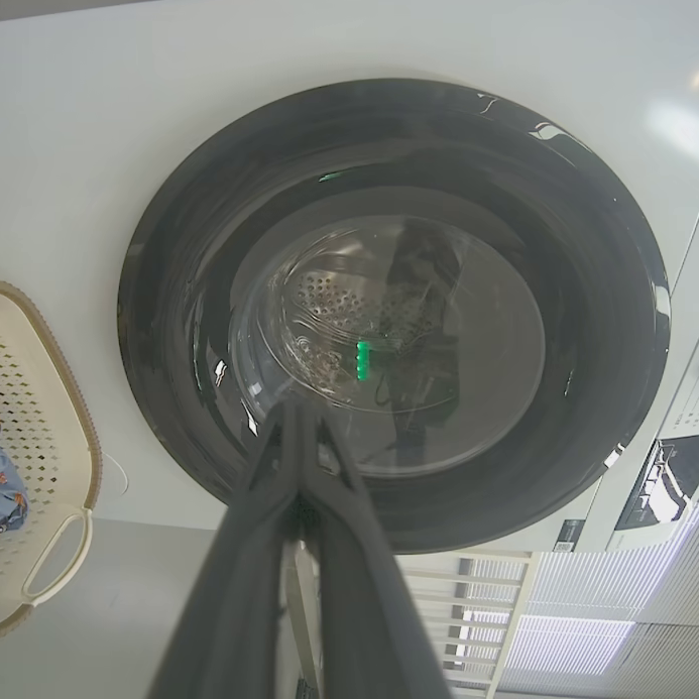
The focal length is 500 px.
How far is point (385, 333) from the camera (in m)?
0.51
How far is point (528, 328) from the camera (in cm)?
45.0
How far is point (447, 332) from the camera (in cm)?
49.1
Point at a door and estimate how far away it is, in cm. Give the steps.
Pixel: (575, 306)
Edge pixels: (133, 235), (655, 383)
Size in pixels = √((655 − 133)² + (383 − 235)²) = 543 px
Actual size ≈ 45.1 cm
Distance from the camera = focal length × actual size / size in pixels = 500 × 45.1 / 543 = 41.5 cm
